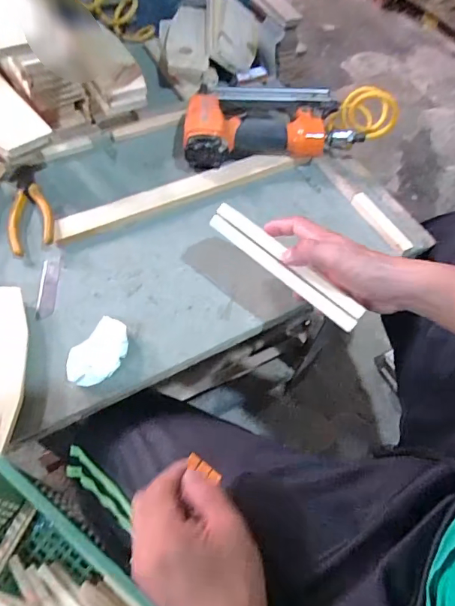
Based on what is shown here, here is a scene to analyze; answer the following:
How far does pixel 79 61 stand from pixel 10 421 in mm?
477

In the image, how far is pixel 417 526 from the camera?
0.367m

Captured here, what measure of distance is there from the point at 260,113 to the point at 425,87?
3.985ft

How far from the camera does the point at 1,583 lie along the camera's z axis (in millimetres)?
720

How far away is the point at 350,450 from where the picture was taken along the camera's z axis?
913 millimetres

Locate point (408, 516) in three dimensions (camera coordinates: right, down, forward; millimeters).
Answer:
(156, 185, 376)

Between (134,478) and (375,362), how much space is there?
75.0 cm

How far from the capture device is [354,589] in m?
0.333

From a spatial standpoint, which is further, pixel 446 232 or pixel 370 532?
pixel 446 232

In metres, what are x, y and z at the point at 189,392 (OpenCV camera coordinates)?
(-0.072, 0.171, 0.828)

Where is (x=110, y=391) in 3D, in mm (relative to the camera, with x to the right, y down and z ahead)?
(-124, 95, 464)

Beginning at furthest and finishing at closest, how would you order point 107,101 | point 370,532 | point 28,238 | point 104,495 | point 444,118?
point 444,118 → point 107,101 → point 28,238 → point 104,495 → point 370,532

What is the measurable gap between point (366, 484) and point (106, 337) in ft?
0.989

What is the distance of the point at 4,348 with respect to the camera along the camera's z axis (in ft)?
1.492

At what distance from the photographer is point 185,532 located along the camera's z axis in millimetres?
306

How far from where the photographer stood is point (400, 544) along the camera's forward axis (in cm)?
35.7

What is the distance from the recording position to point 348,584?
337mm

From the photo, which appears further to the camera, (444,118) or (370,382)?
(444,118)

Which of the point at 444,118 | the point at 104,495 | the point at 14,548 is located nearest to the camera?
the point at 104,495

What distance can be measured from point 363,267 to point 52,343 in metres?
0.334

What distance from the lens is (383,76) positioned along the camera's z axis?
161.3cm

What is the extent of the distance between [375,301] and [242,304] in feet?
0.538

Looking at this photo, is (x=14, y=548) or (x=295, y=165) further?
(x=14, y=548)
